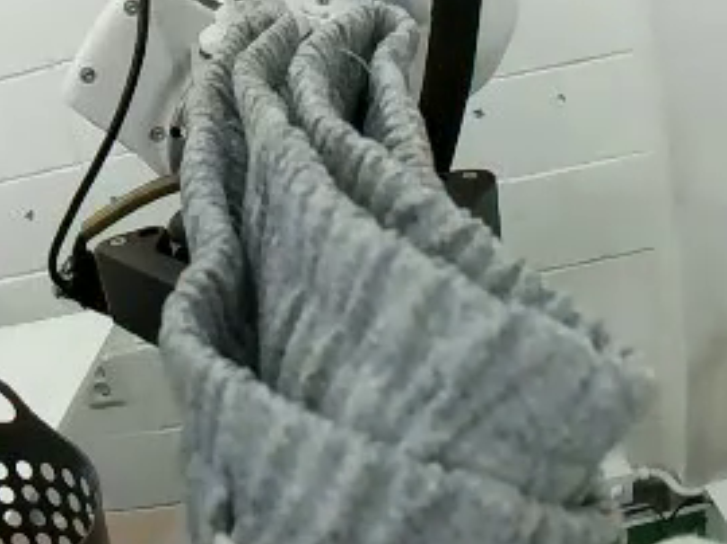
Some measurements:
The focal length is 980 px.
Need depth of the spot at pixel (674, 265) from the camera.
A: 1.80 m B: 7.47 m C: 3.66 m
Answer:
A
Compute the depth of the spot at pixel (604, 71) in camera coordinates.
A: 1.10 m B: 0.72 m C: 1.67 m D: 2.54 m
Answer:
C
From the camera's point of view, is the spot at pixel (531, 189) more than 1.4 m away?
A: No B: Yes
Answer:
B
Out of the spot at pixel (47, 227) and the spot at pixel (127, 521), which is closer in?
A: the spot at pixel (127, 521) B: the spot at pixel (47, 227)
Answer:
A
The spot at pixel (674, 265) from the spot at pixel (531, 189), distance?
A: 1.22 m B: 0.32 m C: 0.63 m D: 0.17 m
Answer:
B
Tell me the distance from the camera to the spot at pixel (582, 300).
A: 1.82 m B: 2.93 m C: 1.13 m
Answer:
A
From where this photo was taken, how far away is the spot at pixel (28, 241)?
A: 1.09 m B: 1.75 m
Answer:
B
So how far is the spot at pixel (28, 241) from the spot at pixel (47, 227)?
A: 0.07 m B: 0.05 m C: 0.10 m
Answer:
B
